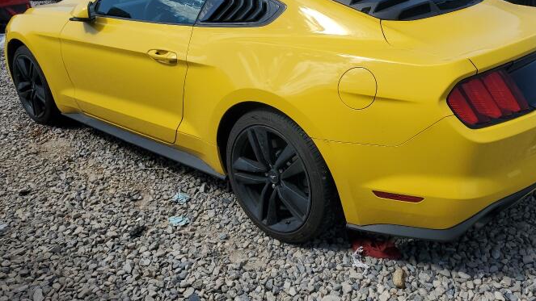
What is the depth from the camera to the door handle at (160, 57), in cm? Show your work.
Edge pixels: (147, 53), (177, 60)
Physical size parallel to the image plane ≈ 17.5 cm
Apparent size = √((177 - 147)² + (60 - 53)²) = 31 px
Focal length ≈ 490 px
Depth = focal length × physical size / apparent size = 490 × 17.5 / 31 = 276.6 cm
